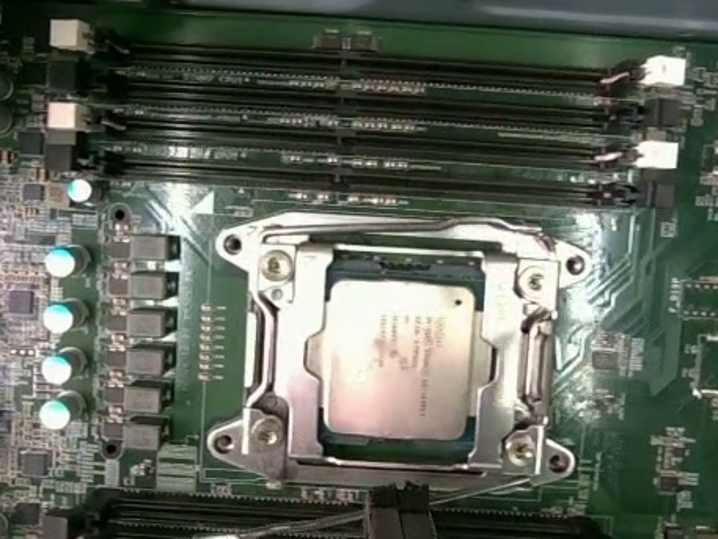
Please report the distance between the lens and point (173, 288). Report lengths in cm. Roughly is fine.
about 17 cm
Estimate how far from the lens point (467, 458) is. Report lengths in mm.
about 170 mm
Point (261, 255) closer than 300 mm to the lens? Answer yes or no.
yes
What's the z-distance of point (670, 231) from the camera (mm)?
about 174 mm
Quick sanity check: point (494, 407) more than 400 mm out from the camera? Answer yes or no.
no
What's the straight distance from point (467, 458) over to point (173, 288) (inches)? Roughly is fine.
about 4 in
